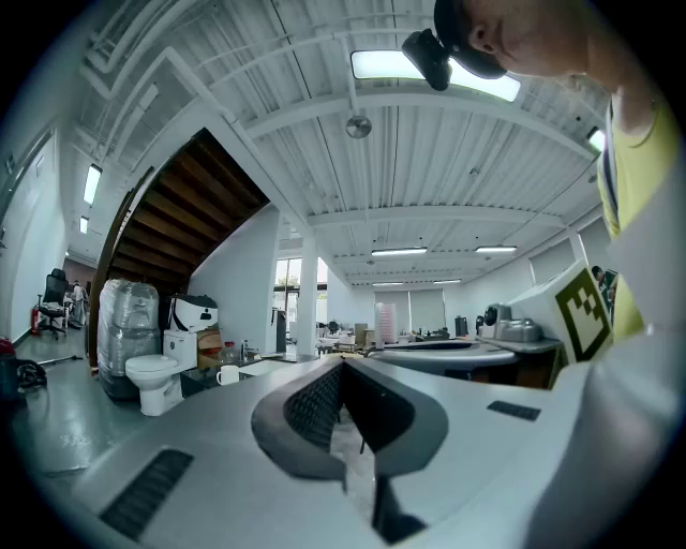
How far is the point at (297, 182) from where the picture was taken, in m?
2.04 m
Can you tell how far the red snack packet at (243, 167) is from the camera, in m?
There isn't a red snack packet in this view.
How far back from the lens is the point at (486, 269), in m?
4.69 m
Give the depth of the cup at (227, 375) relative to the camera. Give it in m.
0.60 m
